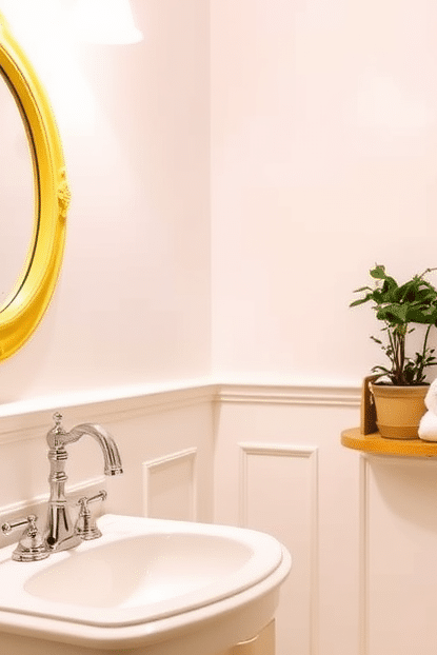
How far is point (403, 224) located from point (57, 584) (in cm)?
133

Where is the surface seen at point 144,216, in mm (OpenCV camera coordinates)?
(-176, -260, 2360)

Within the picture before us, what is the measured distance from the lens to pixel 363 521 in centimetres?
244

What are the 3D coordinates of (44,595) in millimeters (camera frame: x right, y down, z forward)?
(-298, 460, 1593)

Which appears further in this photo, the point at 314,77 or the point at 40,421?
the point at 314,77

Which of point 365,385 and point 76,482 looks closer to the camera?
point 76,482

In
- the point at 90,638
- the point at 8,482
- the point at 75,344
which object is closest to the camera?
the point at 90,638

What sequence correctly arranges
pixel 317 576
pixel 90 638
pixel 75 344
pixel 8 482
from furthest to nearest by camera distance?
pixel 317 576, pixel 75 344, pixel 8 482, pixel 90 638

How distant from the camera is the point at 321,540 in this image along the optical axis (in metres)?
2.49

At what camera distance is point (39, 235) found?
1.90 metres

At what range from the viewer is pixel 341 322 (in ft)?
8.29

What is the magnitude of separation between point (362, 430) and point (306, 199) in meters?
0.65

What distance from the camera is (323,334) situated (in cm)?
255

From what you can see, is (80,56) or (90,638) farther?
(80,56)

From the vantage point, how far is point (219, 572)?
5.68 feet

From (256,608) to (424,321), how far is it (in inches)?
42.8

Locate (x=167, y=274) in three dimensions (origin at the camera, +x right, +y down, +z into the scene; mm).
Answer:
(-127, -127, 2458)

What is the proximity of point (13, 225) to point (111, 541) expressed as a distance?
24.4 inches

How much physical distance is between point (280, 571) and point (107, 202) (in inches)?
40.4

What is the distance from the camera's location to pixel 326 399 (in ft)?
8.23

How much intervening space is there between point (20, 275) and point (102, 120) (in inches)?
19.6

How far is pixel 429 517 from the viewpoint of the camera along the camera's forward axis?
236 cm

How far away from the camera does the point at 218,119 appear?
271cm
